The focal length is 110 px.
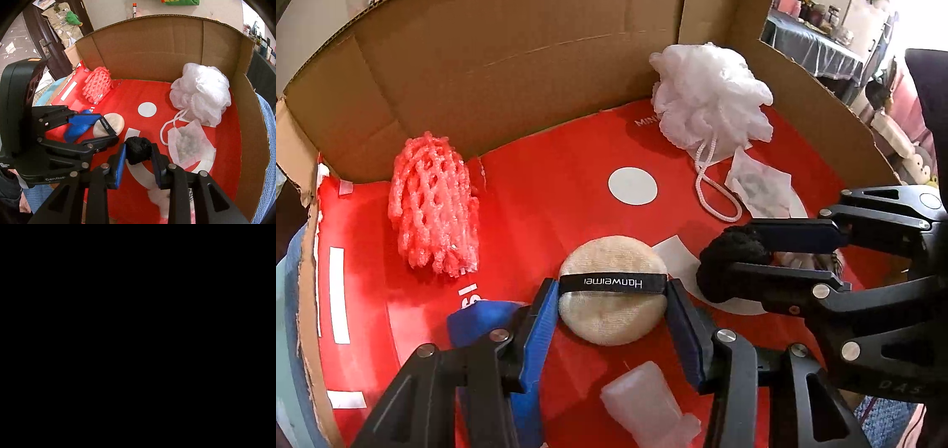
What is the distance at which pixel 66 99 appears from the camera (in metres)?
0.209

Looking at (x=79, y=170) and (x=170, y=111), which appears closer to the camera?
(x=79, y=170)

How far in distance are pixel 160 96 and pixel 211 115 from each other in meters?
0.098

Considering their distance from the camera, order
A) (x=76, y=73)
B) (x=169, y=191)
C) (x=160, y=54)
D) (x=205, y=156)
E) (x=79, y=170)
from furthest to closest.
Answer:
(x=76, y=73) → (x=160, y=54) → (x=205, y=156) → (x=169, y=191) → (x=79, y=170)

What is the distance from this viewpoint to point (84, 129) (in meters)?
0.174

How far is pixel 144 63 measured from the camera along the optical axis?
18.6 cm

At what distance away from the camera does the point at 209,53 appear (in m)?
0.113

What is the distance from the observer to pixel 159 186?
66 mm

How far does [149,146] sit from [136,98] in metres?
0.110

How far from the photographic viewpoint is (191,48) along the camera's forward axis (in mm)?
123

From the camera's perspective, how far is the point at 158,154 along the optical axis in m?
0.095

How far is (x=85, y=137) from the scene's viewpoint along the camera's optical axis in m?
0.171

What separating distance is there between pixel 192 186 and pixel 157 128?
3.94 inches

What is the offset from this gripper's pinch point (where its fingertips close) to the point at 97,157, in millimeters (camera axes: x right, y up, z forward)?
(-64, -20, 17)

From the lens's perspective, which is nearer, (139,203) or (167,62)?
(139,203)

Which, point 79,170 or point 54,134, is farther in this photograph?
point 54,134

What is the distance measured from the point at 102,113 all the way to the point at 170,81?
149 mm

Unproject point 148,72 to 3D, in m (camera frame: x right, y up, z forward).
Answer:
(0.020, 0.097, 0.201)

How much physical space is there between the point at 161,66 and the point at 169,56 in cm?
2.7

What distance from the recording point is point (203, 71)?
0.107 metres

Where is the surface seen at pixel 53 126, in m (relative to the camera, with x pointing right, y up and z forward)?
(-0.122, -0.010, 0.114)

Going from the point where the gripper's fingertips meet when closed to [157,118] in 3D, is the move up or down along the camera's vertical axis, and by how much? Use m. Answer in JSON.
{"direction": "up", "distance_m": 0.039}

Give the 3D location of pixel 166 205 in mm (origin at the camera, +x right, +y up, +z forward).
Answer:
(31, -95, 85)

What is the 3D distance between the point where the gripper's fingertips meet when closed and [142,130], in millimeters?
35

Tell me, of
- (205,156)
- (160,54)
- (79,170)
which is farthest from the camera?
(160,54)

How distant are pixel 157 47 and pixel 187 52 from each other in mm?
52

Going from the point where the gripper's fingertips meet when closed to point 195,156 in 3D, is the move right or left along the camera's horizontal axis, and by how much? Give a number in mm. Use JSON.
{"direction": "right", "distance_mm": 71}
